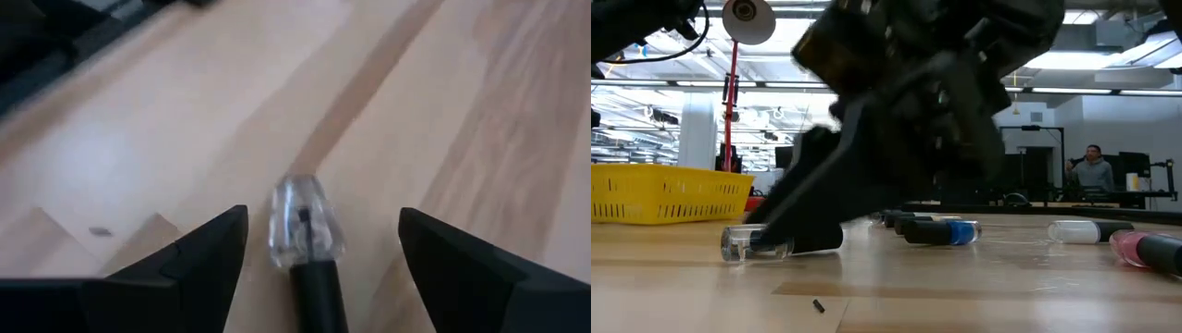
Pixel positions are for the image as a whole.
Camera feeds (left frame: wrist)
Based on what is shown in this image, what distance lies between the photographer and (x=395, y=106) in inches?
6.06

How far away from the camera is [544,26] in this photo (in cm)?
18.7

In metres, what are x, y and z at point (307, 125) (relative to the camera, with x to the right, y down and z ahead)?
(0.005, -0.021, 0.148)

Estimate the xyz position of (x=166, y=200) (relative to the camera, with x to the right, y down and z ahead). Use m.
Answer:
(-0.056, 0.014, 0.128)

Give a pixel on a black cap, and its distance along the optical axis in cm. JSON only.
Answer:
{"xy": [317, 294], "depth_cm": 9.7}

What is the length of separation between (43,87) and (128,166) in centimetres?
7.7

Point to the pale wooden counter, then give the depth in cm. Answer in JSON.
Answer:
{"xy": [462, 110], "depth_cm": 15.2}

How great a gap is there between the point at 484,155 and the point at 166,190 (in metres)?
0.145

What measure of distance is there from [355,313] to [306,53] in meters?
0.140

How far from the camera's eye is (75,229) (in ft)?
0.397

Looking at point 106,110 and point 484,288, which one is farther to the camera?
point 106,110

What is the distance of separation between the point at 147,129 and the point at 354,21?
141 mm

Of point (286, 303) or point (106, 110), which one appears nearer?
point (286, 303)

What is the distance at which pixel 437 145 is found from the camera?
0.464 ft

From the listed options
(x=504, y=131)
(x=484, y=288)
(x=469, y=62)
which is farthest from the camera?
(x=469, y=62)

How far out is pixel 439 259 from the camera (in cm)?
8.0

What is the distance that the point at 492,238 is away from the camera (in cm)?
11.8

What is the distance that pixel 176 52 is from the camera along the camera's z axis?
0.581 feet

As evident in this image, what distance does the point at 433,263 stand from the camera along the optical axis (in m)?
0.083
